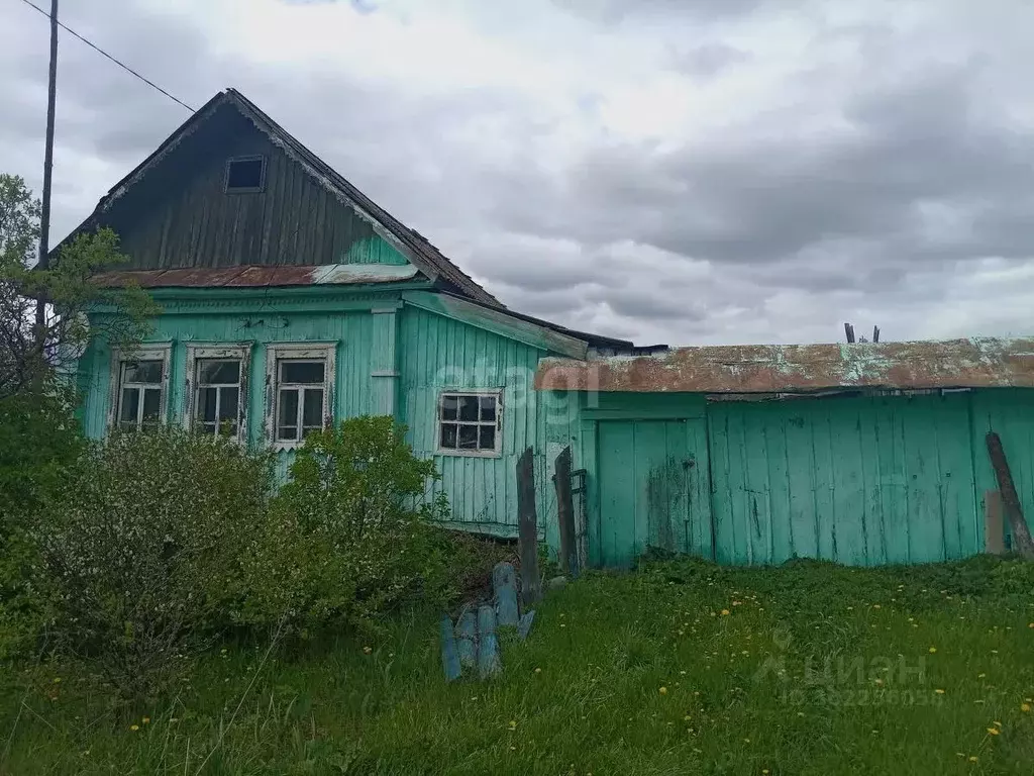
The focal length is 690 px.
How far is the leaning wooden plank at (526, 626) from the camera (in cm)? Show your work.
Edge pixels: (531, 609), (520, 639)
Actual size ≈ 21.8 cm
Size in the image = √((531 − 520)² + (639 − 609)²) = 32 px
Distance = focal length × actual size ÷ size in the image = 690 × 21.8 ÷ 32 = 470.1 cm
